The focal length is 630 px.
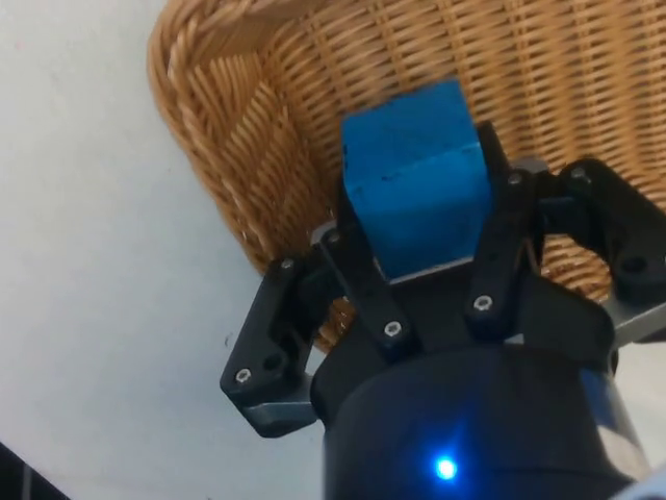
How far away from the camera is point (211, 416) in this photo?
0.47m

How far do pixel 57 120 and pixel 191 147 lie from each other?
0.11 m

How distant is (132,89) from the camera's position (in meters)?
0.29

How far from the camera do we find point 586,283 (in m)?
0.30

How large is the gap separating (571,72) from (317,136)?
0.370ft

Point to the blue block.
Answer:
[416, 177]

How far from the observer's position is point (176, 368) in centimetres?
43.2

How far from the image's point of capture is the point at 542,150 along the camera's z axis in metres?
0.29

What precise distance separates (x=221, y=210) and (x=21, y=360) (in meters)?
0.25

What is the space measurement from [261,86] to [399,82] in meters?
0.06

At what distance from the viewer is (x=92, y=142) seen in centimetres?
31.5

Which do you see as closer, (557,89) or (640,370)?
(557,89)

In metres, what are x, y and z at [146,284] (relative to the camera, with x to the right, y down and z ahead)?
(-0.113, 0.014, 0.380)

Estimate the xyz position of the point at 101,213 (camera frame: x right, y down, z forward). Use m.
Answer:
(-0.127, -0.026, 0.344)

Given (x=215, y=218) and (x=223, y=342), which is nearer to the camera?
(x=215, y=218)

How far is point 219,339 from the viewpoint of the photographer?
1.348 ft

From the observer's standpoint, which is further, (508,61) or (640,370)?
(640,370)

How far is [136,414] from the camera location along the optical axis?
470mm
